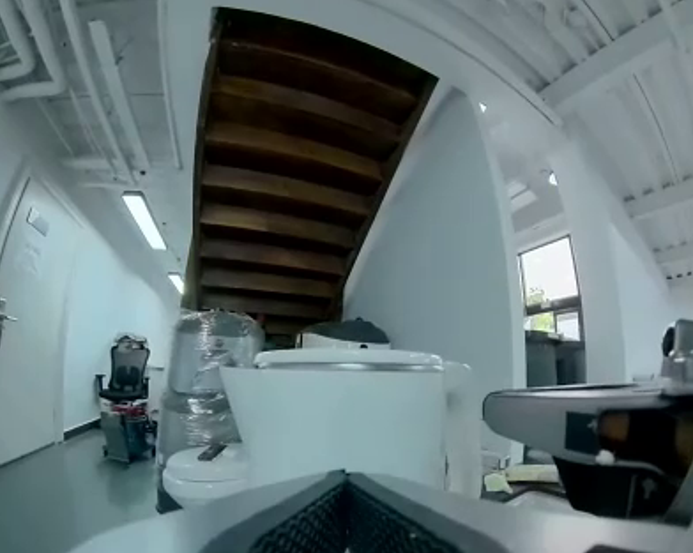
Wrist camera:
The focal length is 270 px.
Camera distance of pixel 299,184, in metres? Roughly is fine. Digits only.
Answer:
1.9
dist pixel 313,133 to pixel 106,257, in metres? Roughly is fine. Digits only.
Answer:
3.0
Find the distance between pixel 411,165 and the camera. Use metres. Roughly is fine. Digits only.
Answer:
2.0
Say the depth of pixel 168,264. Use metres. Roughly is fine. Digits only.
Answer:
4.2
Is pixel 313,133 further away from the camera than pixel 191,469? (yes/no)
Answer:
Yes
